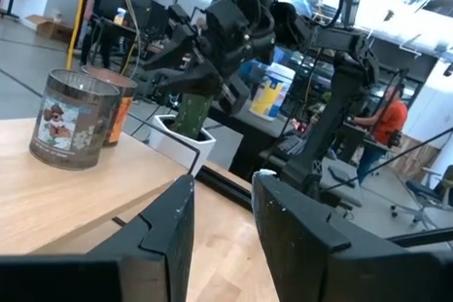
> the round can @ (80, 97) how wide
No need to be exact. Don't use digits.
seven centimetres
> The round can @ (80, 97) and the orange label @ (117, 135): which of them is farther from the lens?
the orange label
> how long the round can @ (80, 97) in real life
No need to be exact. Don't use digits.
eleven centimetres
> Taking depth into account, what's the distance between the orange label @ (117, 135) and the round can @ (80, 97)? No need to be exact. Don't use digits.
thirteen centimetres
